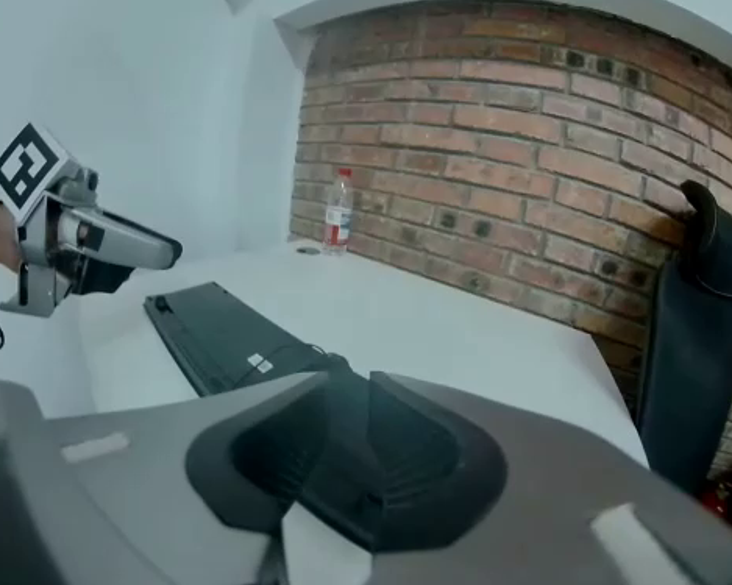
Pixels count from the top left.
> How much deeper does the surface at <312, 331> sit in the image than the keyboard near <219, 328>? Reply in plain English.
By about 6.7 cm.
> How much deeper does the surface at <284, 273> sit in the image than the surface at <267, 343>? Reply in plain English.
By about 22.9 cm.
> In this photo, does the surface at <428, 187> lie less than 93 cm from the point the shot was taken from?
Yes.
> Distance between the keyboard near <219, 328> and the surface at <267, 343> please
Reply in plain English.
About 7.0 cm, straight-line.
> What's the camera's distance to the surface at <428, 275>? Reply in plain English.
56.8 cm.
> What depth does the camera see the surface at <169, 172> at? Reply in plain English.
It's 42.8 cm away.
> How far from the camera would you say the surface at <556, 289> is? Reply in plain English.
About 43.3 cm.
